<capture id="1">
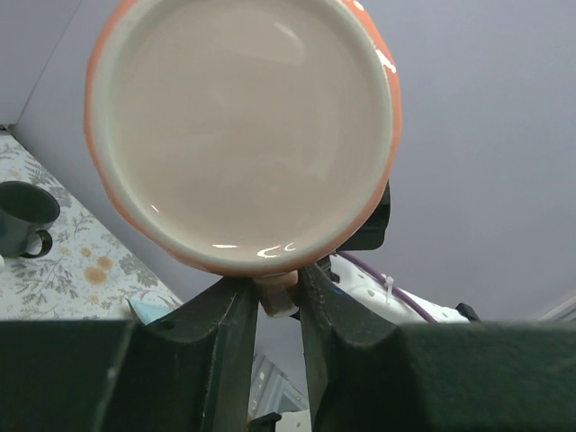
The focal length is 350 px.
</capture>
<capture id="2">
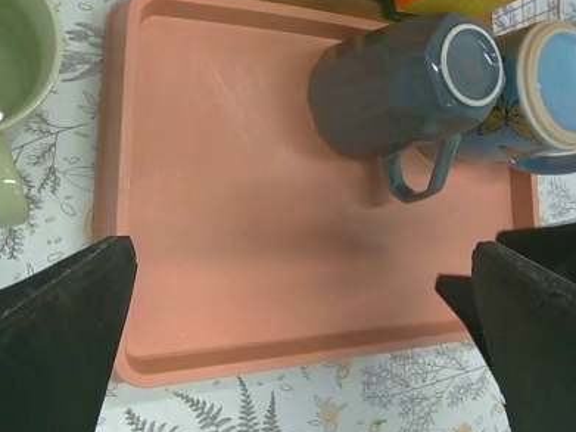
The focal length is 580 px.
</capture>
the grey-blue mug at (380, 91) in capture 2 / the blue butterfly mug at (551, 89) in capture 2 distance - 4.2 inches.
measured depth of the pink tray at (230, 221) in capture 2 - 14.4 inches.
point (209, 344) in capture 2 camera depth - 14.2 inches.
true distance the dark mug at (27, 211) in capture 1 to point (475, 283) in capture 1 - 31.2 inches.
